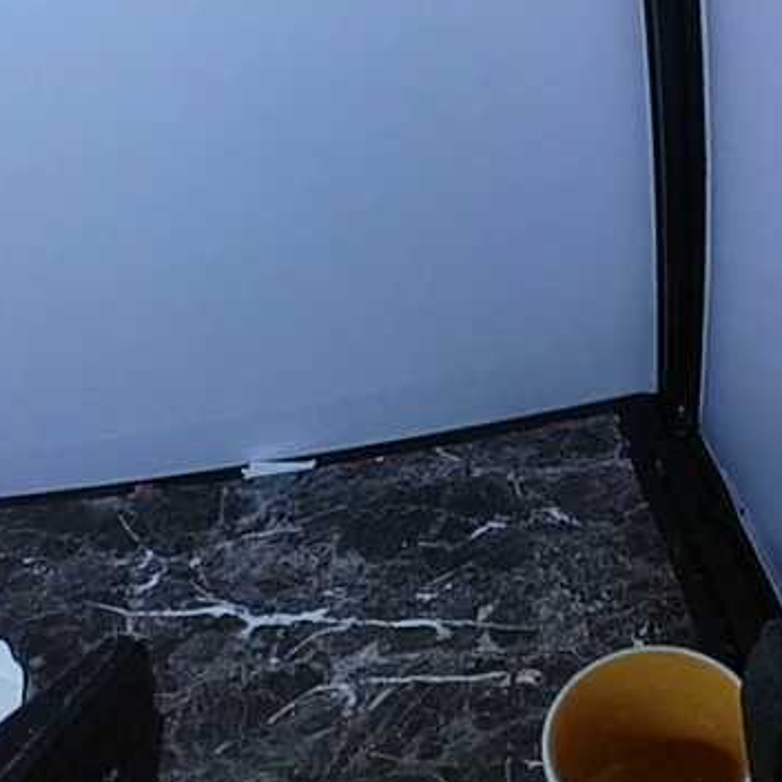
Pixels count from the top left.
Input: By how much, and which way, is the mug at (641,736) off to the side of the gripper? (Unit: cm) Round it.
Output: Right by 9 cm
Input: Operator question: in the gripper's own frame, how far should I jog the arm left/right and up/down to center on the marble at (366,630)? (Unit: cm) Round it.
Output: Left by 6 cm / down by 30 cm
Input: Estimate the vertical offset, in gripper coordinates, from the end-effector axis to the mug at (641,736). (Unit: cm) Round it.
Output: Down by 24 cm
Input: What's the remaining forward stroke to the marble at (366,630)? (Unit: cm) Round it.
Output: About 26 cm
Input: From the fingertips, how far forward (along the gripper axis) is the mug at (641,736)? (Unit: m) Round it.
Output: About 0.14 m
